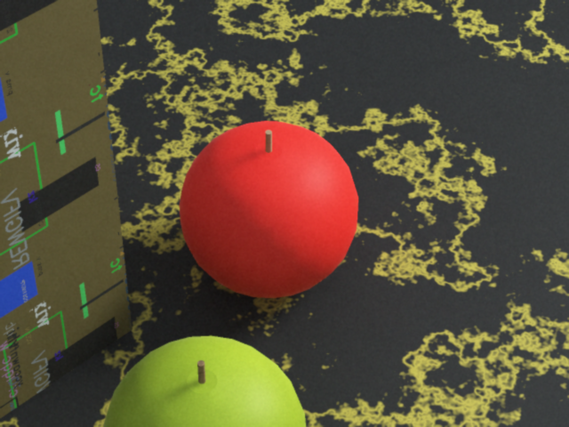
- the spot at 386,52 depth beyond the spot at 225,350: 205 mm
- the spot at 265,58 z-depth: 757 mm
- viewer distance to the spot at 189,232: 627 mm
